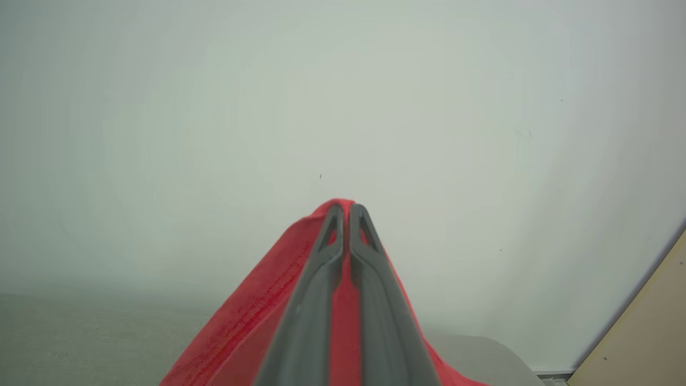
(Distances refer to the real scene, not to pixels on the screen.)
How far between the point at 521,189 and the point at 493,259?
19.8cm

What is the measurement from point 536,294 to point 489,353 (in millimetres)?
290

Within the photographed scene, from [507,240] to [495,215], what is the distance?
0.317 ft

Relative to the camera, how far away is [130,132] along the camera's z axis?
16.43 inches

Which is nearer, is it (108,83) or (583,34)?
(108,83)

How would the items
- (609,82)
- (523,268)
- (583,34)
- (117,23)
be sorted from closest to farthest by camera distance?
(117,23) → (583,34) → (609,82) → (523,268)

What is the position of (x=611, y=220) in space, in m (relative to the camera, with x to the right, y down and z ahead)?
(0.806, 0.105, 0.746)

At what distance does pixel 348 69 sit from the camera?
45.2 cm

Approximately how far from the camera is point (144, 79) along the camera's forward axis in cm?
39.7

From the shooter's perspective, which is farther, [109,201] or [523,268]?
[523,268]

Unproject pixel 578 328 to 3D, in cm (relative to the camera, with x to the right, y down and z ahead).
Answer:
(84.6, 51.1, 89.0)

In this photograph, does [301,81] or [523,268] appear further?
[523,268]

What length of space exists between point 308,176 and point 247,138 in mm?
129

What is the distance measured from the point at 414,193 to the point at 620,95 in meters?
0.556

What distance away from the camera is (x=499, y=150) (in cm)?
57.7

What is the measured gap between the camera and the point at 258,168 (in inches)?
18.88

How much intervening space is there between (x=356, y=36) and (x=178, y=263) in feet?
1.733

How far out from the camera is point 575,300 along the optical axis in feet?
2.726

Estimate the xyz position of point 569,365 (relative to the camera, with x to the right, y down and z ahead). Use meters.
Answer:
(0.879, 0.697, 0.954)

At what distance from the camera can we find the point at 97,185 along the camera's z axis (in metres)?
0.431

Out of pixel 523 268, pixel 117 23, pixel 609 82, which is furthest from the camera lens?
pixel 523 268

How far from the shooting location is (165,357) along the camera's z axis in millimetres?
314

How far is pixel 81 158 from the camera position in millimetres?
414
